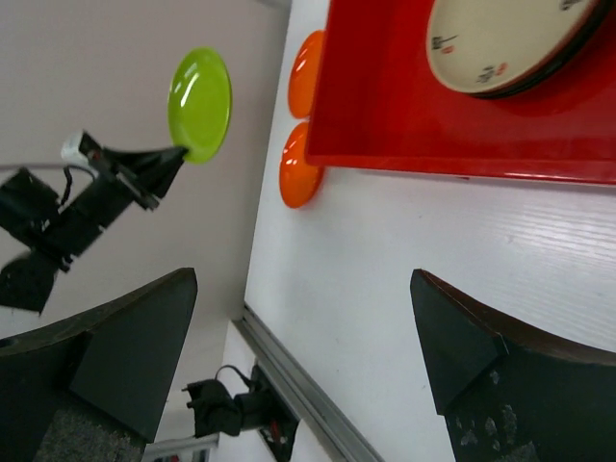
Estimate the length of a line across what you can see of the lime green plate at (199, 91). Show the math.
Real size: about 14.7 cm
Opposite edges: (199, 48), (199, 162)
Apparent size = 162 - 48 = 114 px
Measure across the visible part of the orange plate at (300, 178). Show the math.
Real size: about 14.8 cm
Opposite edges: (301, 123), (301, 205)
Apparent size = 205 - 123 = 82 px
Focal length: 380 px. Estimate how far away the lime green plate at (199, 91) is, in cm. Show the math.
Depth = focal length * real size / apparent size = 380 * 14.7 / 114 = 49.0 cm
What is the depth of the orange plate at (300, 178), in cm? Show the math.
Depth = focal length * real size / apparent size = 380 * 14.8 / 82 = 68.6 cm
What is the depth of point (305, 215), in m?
0.65
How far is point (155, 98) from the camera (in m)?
0.77
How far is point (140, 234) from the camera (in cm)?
80.4
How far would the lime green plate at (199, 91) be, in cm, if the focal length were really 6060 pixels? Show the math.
Depth = focal length * real size / apparent size = 6060 * 14.7 / 114 = 781.4 cm
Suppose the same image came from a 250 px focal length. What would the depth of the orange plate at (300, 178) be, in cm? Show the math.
Depth = focal length * real size / apparent size = 250 * 14.8 / 82 = 45.1 cm
